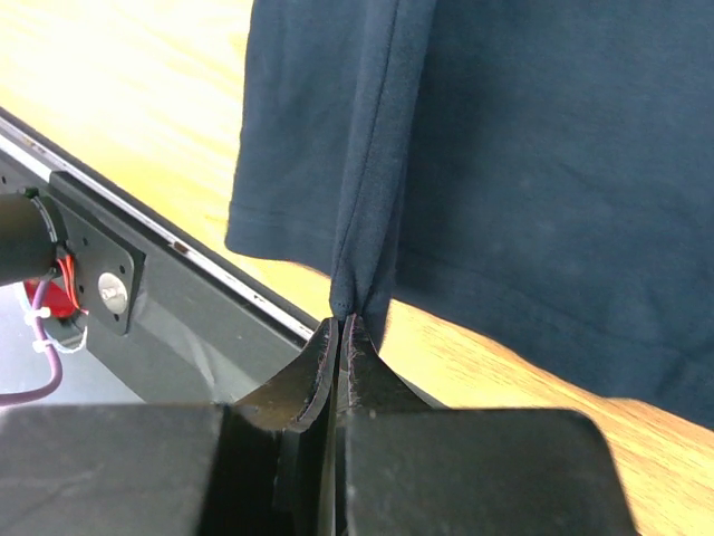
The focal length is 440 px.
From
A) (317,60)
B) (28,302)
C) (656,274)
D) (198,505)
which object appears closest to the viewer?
(198,505)

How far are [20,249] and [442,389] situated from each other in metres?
0.280

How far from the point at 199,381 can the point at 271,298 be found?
96mm

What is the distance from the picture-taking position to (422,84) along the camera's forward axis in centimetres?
16.4

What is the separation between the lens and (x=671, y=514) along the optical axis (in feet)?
0.553

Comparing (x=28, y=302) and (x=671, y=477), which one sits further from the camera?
(x=28, y=302)

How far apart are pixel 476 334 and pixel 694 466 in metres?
0.090

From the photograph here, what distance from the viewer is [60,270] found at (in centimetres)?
31.5

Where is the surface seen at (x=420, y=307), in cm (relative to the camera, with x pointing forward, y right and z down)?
(19.2, 2.6, 1.6)

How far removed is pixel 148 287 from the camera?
287 millimetres

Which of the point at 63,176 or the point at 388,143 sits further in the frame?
the point at 63,176

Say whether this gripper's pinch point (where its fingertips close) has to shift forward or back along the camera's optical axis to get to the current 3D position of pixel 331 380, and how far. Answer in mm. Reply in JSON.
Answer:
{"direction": "back", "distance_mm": 57}

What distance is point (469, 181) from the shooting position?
16.9 centimetres

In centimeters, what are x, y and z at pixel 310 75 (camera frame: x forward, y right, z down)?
(18.9, -2.1, -8.4)

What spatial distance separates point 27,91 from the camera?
12.28 inches

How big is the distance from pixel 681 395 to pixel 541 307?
0.179ft

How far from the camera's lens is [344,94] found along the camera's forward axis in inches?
7.32

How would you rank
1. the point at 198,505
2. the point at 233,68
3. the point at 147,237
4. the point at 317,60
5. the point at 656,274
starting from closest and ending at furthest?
the point at 198,505
the point at 656,274
the point at 317,60
the point at 233,68
the point at 147,237

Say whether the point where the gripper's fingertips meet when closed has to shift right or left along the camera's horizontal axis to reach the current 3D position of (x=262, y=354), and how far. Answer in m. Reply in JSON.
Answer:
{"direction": "left", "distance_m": 0.050}

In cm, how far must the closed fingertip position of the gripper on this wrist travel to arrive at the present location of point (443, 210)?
6.4

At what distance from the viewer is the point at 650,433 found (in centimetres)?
16.4

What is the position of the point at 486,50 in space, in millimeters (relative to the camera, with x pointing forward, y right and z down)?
(153, 45, -77)

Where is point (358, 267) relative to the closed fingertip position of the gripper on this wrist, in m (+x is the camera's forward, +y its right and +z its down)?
(0.010, 0.005, -0.021)

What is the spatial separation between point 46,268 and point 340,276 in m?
0.259

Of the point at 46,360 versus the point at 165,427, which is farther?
the point at 46,360

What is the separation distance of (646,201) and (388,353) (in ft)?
0.405

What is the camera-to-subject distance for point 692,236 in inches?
5.57
